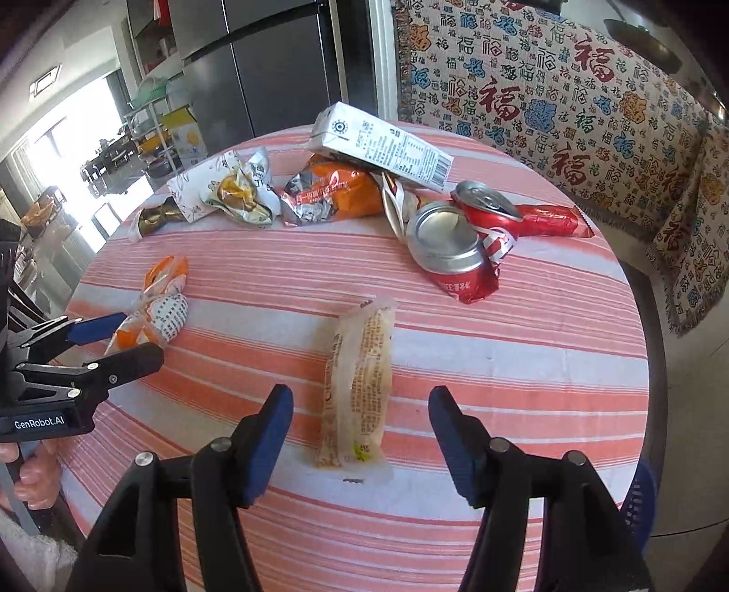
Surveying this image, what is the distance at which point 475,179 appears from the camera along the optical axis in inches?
10.85

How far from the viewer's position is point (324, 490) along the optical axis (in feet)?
0.401

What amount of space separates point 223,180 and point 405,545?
11.86 inches

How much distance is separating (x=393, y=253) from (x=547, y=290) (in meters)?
0.126

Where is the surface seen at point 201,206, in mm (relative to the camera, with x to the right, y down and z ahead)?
(-166, -114, 243)

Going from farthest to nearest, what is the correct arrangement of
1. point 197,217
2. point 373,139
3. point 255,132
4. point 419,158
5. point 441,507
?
1. point 255,132
2. point 197,217
3. point 419,158
4. point 373,139
5. point 441,507

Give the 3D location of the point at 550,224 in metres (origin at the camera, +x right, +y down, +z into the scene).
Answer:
(0.172, -0.082, 0.200)

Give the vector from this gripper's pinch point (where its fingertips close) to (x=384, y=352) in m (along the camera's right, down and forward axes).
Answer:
(0.011, -0.018, 0.010)

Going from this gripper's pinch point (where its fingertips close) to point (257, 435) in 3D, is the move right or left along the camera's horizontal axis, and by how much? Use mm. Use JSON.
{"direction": "left", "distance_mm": 34}

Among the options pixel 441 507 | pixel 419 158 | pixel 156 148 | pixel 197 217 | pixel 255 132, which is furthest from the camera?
pixel 156 148

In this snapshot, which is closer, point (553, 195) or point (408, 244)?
point (408, 244)

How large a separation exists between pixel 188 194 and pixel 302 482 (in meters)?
0.275

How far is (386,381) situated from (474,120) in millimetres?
834

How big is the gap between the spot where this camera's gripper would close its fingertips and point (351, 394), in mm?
5

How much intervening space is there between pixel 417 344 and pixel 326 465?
3.43 inches

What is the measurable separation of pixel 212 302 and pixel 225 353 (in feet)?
0.166

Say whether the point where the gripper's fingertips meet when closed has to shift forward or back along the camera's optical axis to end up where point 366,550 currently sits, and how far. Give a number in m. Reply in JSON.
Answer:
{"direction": "back", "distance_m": 0.027}

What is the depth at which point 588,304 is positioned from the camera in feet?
0.562

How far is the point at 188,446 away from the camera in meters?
0.134

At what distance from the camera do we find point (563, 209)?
7.80 inches

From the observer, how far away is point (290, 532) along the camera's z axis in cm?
10.9

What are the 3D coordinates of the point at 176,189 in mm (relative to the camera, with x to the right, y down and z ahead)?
(-187, -128, 219)

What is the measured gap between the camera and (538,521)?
0.097 m

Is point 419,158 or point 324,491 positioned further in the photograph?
point 419,158

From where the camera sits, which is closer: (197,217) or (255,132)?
(197,217)

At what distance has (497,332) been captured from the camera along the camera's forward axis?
0.165 meters

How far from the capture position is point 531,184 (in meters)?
0.274
